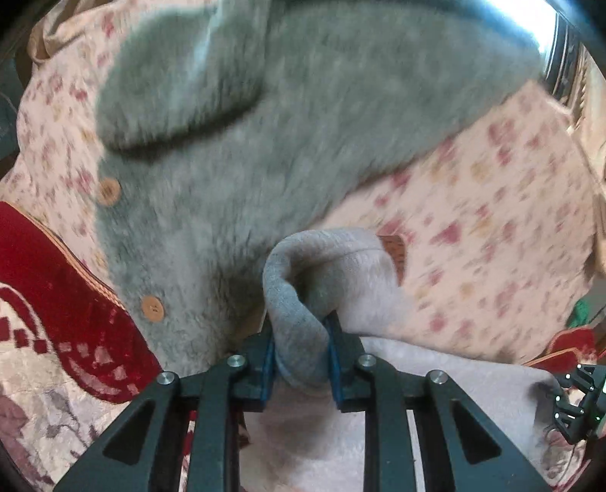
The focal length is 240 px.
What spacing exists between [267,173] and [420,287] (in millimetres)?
198

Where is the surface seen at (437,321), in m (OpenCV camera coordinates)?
(0.164, 0.091, 0.242)

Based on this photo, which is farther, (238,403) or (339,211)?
(339,211)

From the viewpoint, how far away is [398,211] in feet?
0.714

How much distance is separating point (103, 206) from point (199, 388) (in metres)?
0.208

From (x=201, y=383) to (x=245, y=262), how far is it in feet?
0.337

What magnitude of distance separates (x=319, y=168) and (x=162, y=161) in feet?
0.417

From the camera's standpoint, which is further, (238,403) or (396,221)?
(396,221)

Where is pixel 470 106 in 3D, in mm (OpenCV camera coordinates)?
(162, -137, 153)

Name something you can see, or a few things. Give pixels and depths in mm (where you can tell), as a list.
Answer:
- fluffy grey-green coat [265, 131]: 144 mm
- pants [311, 280]
- red patterned blanket [55, 295]

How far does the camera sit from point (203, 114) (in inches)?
5.31

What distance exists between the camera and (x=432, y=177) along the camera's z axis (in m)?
0.207

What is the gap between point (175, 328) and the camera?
18.7 centimetres

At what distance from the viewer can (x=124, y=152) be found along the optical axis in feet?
0.527

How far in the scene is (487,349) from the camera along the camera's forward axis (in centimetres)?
26.9

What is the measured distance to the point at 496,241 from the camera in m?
0.228

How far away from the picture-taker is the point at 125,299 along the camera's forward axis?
0.181 meters

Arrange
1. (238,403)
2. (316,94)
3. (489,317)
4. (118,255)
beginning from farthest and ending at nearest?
(489,317), (118,255), (316,94), (238,403)
